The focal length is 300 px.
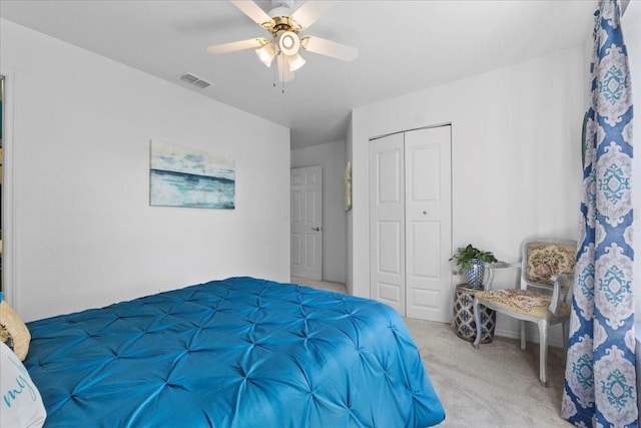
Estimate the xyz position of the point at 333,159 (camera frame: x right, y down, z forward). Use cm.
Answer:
(22, -94, 517)

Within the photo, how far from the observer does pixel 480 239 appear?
2896 mm

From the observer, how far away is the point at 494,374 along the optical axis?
2.07 m

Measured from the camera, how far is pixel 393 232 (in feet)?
11.4

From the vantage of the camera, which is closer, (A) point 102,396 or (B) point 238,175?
(A) point 102,396

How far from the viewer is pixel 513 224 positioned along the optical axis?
2723 millimetres

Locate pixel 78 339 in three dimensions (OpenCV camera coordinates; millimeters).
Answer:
(-930, 481, 1143)

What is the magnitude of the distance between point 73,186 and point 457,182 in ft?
11.3

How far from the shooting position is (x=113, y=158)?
8.64 ft

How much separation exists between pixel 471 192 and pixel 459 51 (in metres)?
1.29

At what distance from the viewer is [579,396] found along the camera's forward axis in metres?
1.57

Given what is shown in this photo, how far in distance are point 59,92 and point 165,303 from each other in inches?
78.2

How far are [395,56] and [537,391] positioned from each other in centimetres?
266

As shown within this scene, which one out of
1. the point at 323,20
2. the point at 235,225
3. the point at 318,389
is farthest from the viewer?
the point at 235,225

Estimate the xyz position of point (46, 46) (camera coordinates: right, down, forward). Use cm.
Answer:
(-208, -127, 225)

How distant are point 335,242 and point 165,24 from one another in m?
3.77

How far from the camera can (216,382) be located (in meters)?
0.86

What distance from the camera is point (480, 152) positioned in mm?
2910

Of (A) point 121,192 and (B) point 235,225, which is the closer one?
(A) point 121,192

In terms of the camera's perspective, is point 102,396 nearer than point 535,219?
Yes

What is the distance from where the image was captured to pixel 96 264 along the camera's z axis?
2.49 meters

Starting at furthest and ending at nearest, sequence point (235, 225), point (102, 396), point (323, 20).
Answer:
point (235, 225) → point (323, 20) → point (102, 396)

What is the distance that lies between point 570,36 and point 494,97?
658 millimetres
